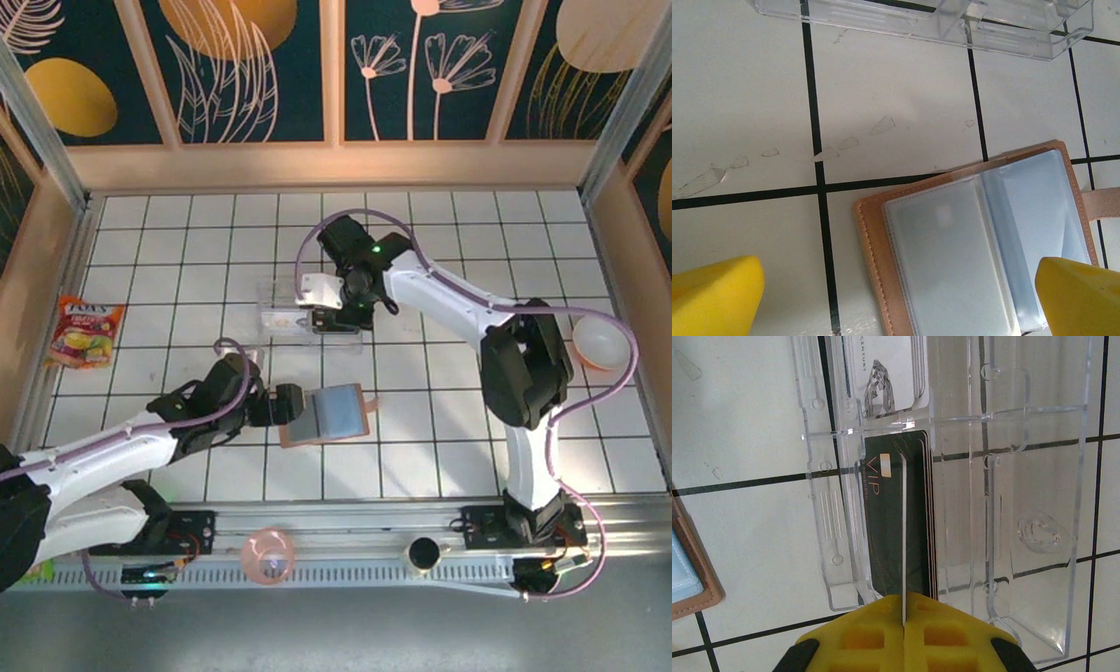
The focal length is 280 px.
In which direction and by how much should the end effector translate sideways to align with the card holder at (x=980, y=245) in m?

right 0.046 m

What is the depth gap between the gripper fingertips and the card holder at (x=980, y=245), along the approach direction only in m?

about 0.050 m

